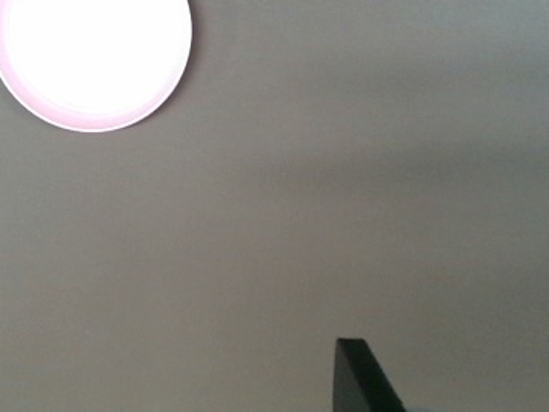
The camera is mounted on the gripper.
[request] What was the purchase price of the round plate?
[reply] The purchase price of the plate cannot be determined from the photo.
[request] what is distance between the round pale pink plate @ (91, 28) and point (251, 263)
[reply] 0.297 m
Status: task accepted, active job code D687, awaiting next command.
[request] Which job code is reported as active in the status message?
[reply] The active job code is D687.
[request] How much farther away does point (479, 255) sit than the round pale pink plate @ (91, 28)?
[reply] Point (479, 255) sits 0.121 m further back.
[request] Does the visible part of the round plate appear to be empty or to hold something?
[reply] The visible part of the plate appears to be empty.
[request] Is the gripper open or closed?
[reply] It cannot be determined whether the gripper is open or closed, as only one dark part that may belong to it is visible at the bottom edge.
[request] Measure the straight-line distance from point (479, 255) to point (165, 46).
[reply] I get 0.398 m.
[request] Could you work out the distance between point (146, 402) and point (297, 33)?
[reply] I get 0.444 m.
